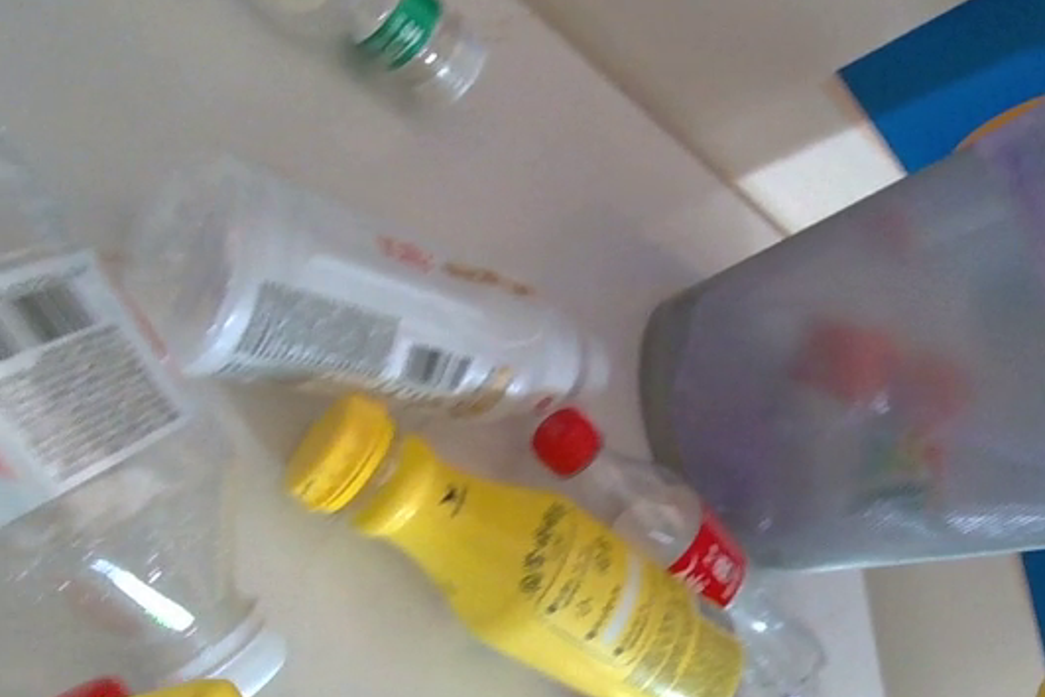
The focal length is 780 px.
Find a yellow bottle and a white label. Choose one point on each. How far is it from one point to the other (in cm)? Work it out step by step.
Yellow bottle: pixel (565, 593), depth: about 29.3 cm
White label: pixel (63, 365), depth: about 17.7 cm
Gap across the image: about 13.2 cm
Depth gap = 29.3 - 17.7 = 11.6 cm
Total distance = sqrt(gap across the image^2 + depth gap^2) = sqrt(13.2^2 + 11.6^2) = 17.6 cm
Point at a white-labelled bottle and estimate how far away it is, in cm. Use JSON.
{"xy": [357, 321], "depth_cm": 25.1}
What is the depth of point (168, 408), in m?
0.20
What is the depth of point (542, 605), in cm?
28.9
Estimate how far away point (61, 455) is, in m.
0.17
